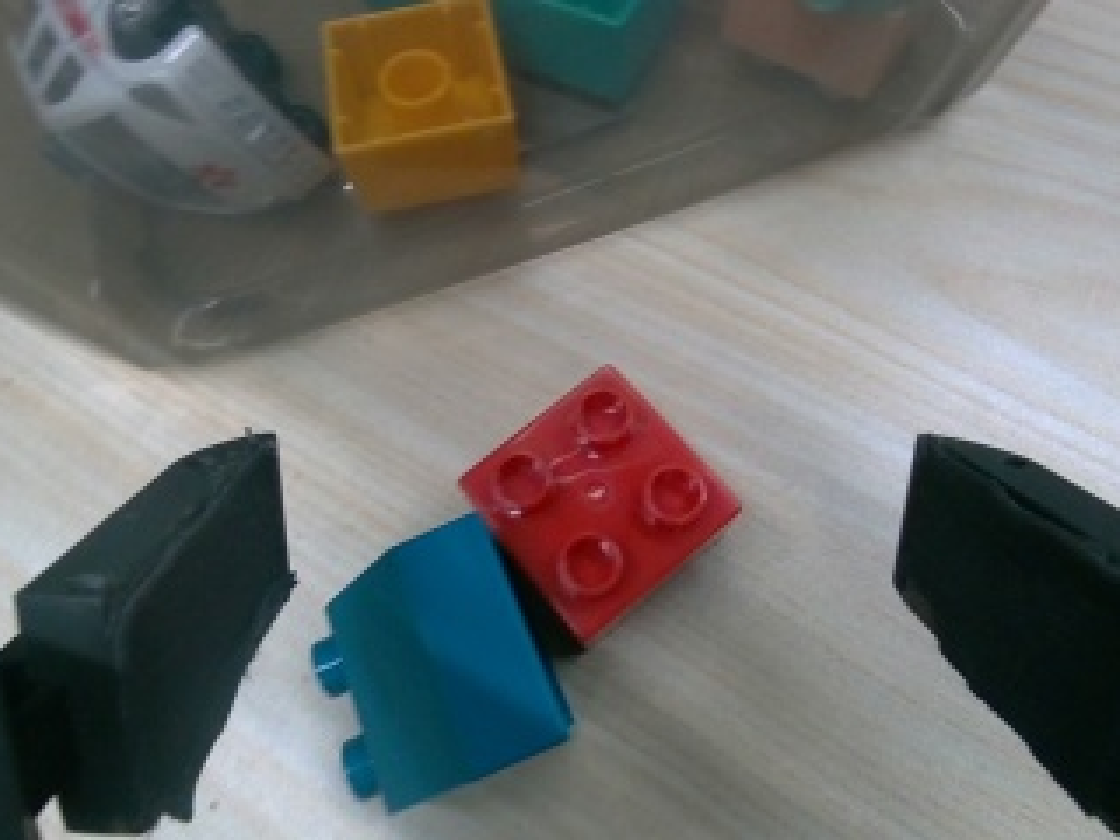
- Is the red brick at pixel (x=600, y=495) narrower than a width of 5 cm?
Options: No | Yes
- Yes
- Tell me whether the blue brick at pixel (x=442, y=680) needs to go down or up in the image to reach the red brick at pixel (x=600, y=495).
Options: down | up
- up
